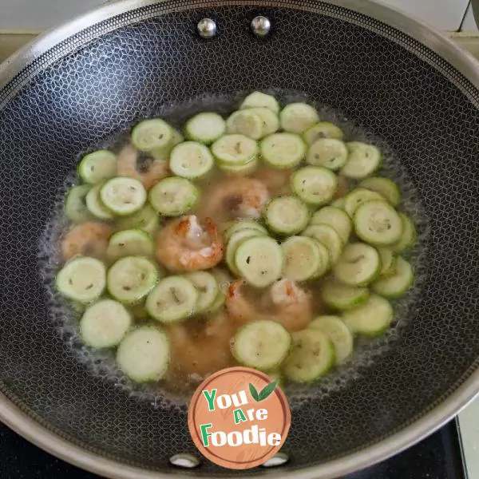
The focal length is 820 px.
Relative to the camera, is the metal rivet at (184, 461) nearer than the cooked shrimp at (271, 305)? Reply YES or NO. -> YES
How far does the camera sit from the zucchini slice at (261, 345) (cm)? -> 46.8
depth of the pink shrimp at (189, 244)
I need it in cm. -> 51.0
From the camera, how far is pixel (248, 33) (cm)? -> 54.6
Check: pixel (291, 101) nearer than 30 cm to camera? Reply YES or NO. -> NO
